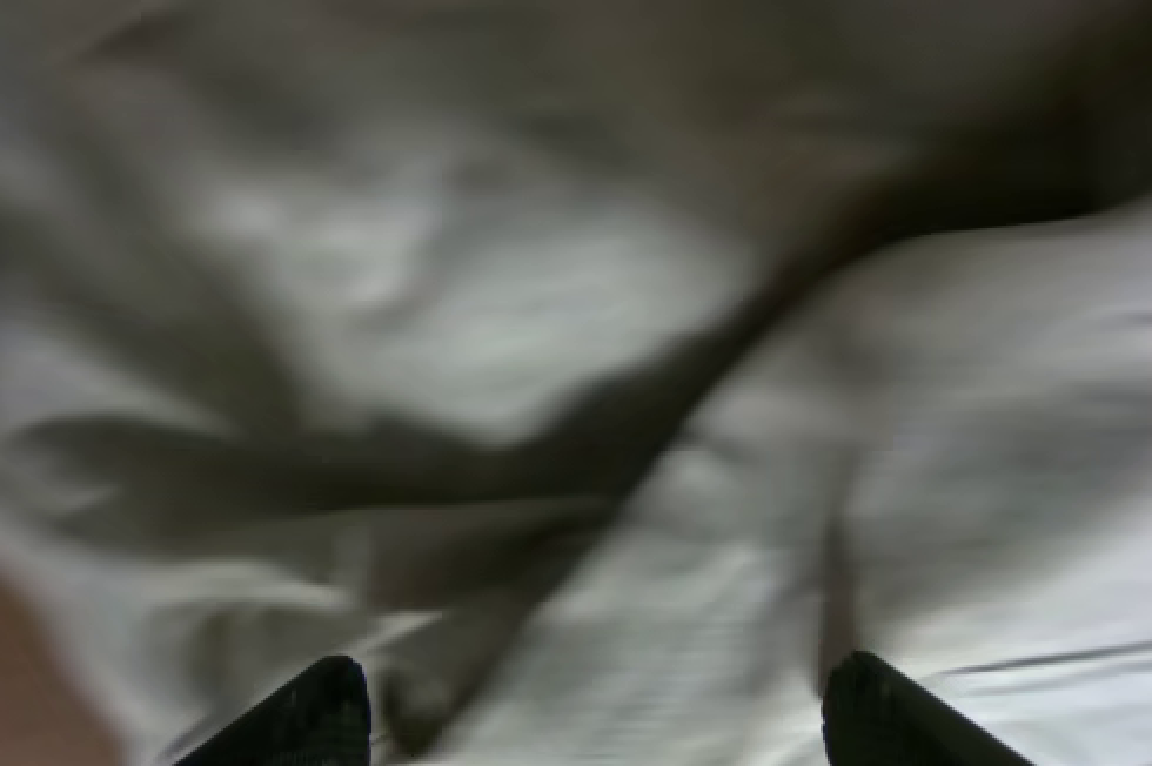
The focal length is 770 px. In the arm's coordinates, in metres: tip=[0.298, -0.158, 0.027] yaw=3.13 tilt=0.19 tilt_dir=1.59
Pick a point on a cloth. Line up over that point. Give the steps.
Cloth: at (574, 353)
Going straight down, the gripper lands at: (591, 522)
Offset right in the picture ~ -0.002 m
Offset up in the picture ~ 0.029 m
Picture right, in the arm's axes = (cos(yaw), sin(yaw)) = (cos(3.13), sin(3.13)) = (-1.000, 0.012)
Picture up, in the arm's axes = (-sin(yaw), cos(yaw)) = (-0.012, -1.000)
Move = offset right * picture right + offset up * picture up = -0.002 * (-1.000, 0.012) + 0.029 * (-0.012, -1.000) = (0.002, -0.029) m
Goal = tip + move = (0.298, -0.158) + (0.002, -0.029) = (0.300, -0.187) m
Distance to move = sqrt(0.002**2 + (-0.029)**2) = 0.029 m
Lined up before moving (within 0.02 m)? 0.029 >= 0.02, so no
